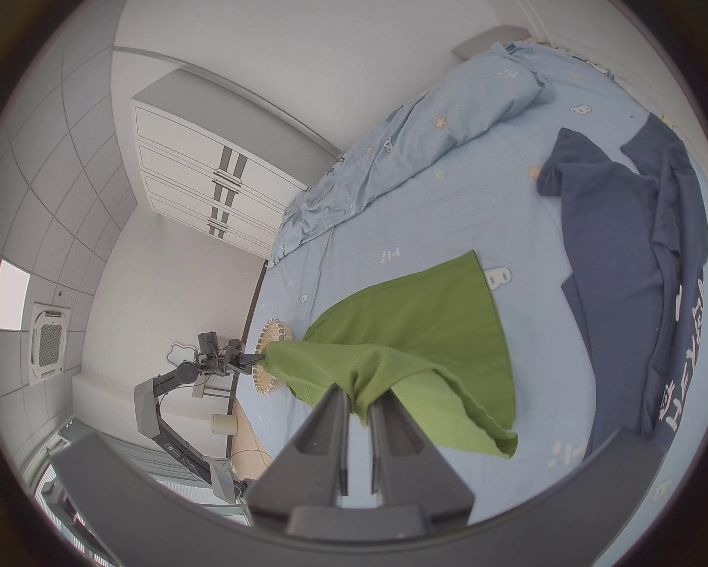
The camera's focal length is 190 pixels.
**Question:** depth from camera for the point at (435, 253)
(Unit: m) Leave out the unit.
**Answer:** 0.341

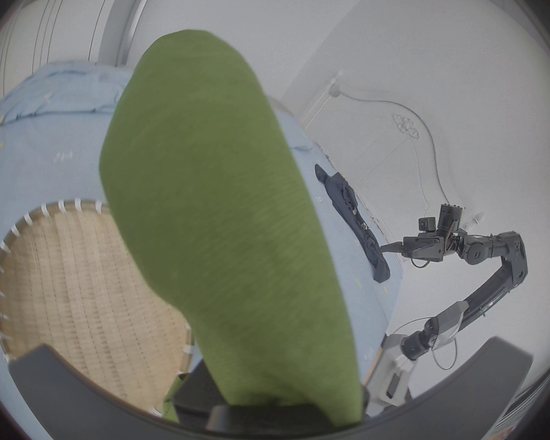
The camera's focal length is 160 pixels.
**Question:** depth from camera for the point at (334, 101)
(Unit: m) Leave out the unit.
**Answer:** 1.073

